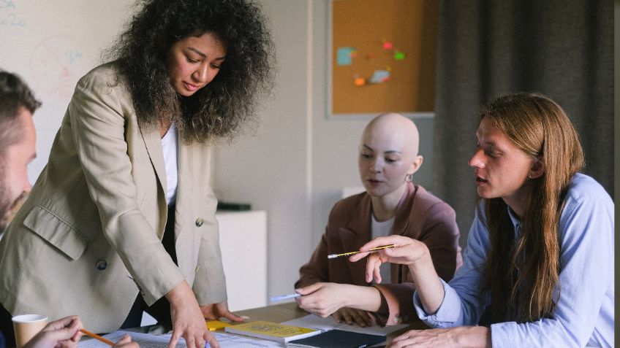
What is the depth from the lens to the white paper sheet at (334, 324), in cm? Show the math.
Edge pixels: (282, 323), (408, 325)
True size parallel to the image plane ≈ 31.4 cm
Size in pixels = √((408 − 282)² + (325 − 323)²) = 126 px
Focal length ≈ 700 px
Distance = focal length × true size ÷ size in pixels = 700 × 31.4 ÷ 126 = 174.4 cm
